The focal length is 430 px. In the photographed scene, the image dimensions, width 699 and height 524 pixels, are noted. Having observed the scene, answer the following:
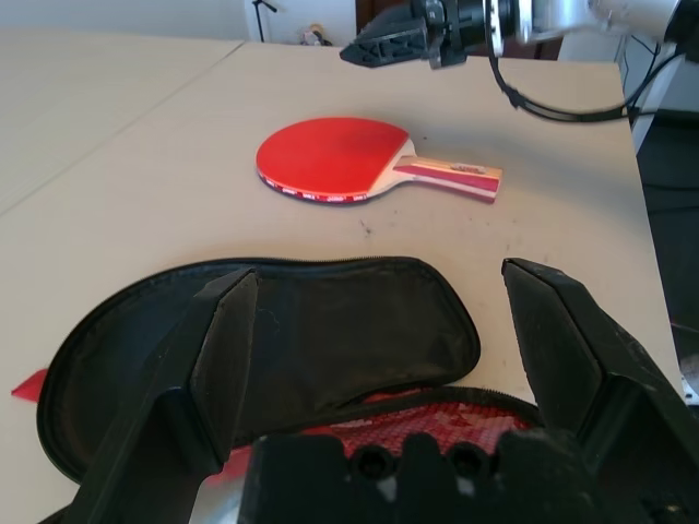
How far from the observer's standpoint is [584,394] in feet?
0.259

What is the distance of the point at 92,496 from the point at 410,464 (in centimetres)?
4.5

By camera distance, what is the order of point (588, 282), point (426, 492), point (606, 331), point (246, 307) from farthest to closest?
point (588, 282) → point (246, 307) → point (606, 331) → point (426, 492)

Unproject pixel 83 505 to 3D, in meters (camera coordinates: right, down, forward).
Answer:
(-0.037, 0.034, 0.060)

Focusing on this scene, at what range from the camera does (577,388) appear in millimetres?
82

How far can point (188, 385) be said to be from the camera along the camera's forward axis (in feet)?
0.250

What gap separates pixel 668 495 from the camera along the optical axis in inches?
2.50

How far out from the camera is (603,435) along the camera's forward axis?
0.078 meters

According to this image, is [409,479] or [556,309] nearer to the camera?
[409,479]

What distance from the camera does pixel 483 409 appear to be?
24.3 cm

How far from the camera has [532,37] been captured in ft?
1.117

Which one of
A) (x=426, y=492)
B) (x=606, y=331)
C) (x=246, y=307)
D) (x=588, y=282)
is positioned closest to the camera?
(x=426, y=492)

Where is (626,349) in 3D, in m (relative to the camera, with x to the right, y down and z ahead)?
(0.051, 0.016, 0.079)

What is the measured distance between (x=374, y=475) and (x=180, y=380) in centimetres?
3.8

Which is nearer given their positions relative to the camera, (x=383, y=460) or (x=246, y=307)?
(x=383, y=460)

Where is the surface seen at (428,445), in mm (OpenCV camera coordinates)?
(11, 26, 62)

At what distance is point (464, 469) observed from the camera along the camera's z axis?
0.062 m

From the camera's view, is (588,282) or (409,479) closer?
(409,479)

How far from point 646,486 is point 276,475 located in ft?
0.196

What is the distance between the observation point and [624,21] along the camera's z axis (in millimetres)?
302

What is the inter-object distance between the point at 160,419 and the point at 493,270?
0.304 meters

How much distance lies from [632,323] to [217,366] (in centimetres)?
30.7

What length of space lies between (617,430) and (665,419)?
11 millimetres
